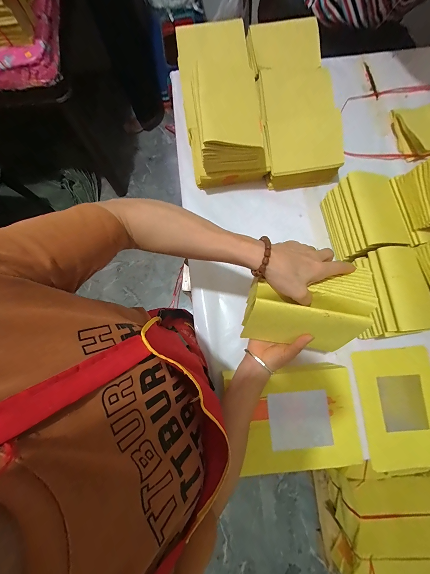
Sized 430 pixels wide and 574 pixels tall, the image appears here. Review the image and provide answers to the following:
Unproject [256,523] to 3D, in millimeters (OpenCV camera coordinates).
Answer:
(220, 1264, 1249)

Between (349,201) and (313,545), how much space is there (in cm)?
166.8

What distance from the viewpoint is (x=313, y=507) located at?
1193 mm

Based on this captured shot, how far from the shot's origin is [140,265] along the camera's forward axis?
1.48m

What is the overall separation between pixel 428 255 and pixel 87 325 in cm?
56.7

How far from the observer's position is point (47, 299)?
190 mm

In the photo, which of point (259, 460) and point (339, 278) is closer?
point (339, 278)

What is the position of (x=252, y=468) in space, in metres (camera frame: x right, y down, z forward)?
(0.064, 0.308, 0.397)

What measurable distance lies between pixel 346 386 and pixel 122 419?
0.39 metres

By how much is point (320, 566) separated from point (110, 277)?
1.91 meters

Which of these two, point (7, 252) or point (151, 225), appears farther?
point (151, 225)

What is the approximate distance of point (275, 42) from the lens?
20.63 inches

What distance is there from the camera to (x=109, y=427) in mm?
182

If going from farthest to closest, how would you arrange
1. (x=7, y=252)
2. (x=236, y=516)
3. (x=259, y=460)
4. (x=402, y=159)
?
(x=236, y=516), (x=402, y=159), (x=259, y=460), (x=7, y=252)

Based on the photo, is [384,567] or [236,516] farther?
[236,516]

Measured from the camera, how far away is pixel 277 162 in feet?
1.72

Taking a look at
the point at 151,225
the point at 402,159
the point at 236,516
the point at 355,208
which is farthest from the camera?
the point at 236,516

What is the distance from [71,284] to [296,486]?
1565 millimetres

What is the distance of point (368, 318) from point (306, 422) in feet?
0.72

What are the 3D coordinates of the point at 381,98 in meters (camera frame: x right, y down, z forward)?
(0.446, -0.506, 0.627)

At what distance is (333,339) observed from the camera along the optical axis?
0.36 m

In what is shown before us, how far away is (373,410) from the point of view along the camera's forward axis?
48.5 cm

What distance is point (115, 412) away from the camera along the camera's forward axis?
0.628 feet
